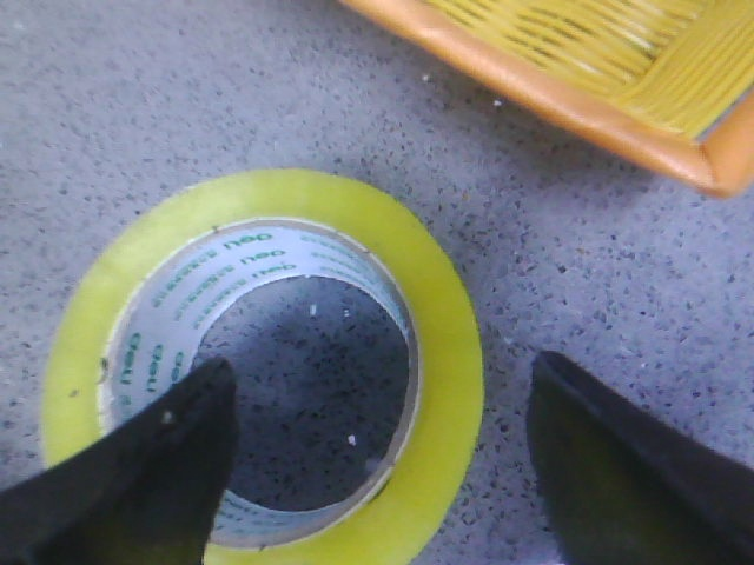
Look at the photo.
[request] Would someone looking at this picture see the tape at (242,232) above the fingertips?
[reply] Yes.
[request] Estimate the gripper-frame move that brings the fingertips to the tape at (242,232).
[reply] 0.034m left, then 0.025m up, then 0.047m forward.
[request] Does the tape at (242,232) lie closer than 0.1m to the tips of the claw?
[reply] Yes.
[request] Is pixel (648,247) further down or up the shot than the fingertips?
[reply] Up.
